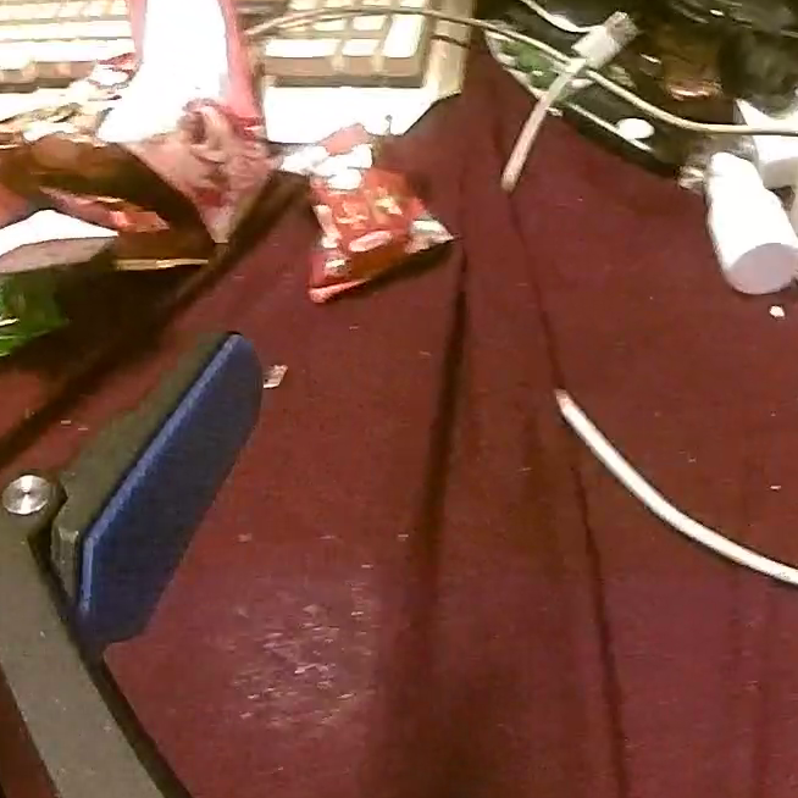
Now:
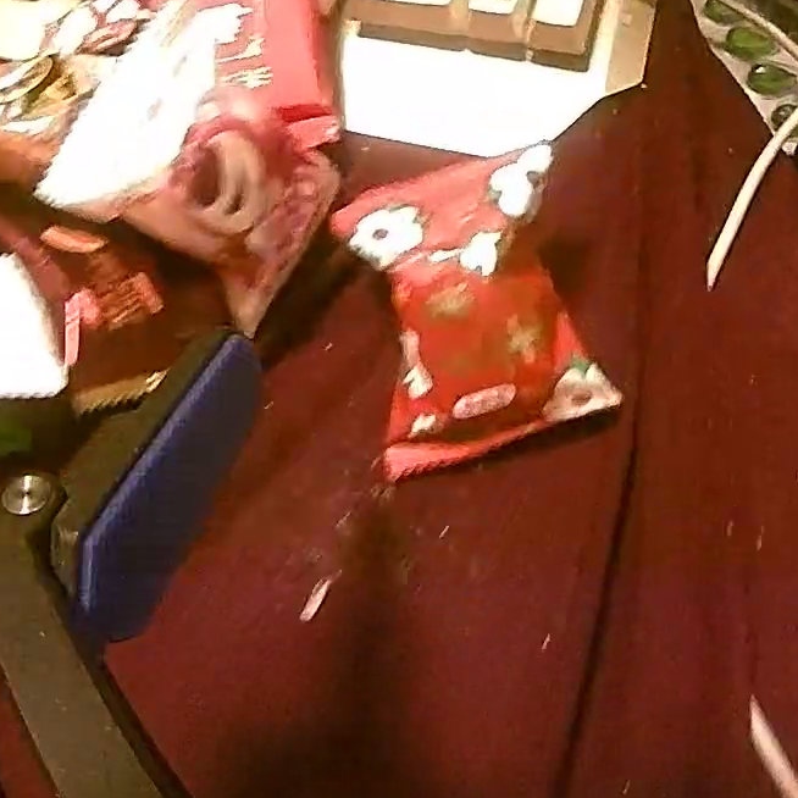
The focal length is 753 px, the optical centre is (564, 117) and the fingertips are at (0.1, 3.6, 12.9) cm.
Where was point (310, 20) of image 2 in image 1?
[244, 73]
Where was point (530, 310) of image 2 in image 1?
[395, 188]
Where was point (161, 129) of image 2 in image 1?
[161, 120]
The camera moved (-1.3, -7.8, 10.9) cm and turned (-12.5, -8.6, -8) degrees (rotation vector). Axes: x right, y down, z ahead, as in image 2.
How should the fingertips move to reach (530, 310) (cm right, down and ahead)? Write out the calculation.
Match in image 1: (395, 188)
Lens distortion: small
Without the rotation = (395, 188) rotated by (12.5, 8.6, 8) degrees = (513, 7)
Shift in y = 7 - 310 = -303 px
Pixels from centre = 7 - 117 = -110 px
Depth = (focal length × move down - pixels from centre × move ahead) / shift = (753 × (-7.8) - (-110) × 10.9) / (-303) = (-5873.4 - (-1199)) / (-303) = -4674.4 / (-303) = 15.4 cm
Right of the camera = (x - centre x) × depth / focal length = (530 - 564) × 15.4 / 753 = -0.7 cm
Down from the camera = (y - centre y) × depth / focal length = (310 - 117) × 15.4 / 753 = 3.9 cm
Offset = (right, down, depth) - fingertips = (-0.7, 3.9, 15.4) - (0.1, 3.6, 12.9) = (-0.8, 0.3, 2.5) cm
Between the fingers? no
